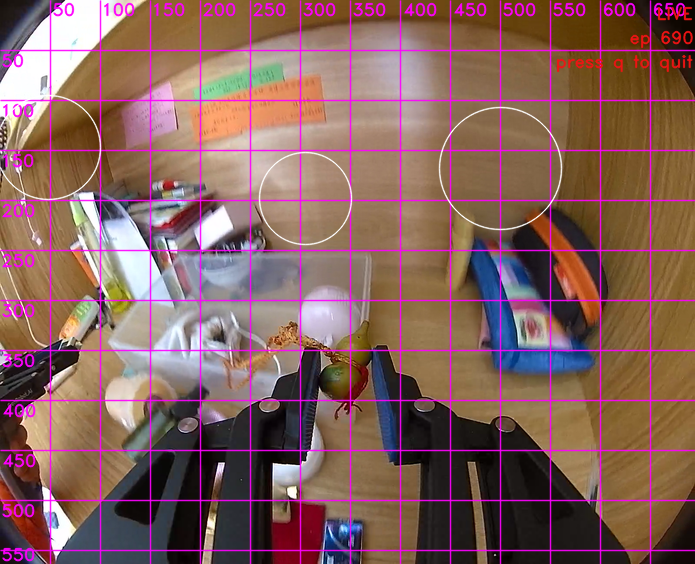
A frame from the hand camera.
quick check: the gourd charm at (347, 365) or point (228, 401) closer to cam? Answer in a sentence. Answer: That's the gourd charm at (347, 365).
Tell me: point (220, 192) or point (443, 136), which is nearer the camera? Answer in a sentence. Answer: Point (443, 136) is nearer the lens.
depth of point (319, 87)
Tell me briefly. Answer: 25.6 cm.
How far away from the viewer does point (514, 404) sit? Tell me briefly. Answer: 20.3 cm.
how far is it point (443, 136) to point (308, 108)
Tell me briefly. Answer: approx 16.7 cm
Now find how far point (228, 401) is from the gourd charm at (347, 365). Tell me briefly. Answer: About 18.2 cm, straight-line.
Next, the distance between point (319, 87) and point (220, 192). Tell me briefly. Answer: Just about 21.9 cm.
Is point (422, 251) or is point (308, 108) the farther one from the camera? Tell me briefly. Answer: Farther: point (422, 251)
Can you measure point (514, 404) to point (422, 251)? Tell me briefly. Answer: Close to 23.9 cm.
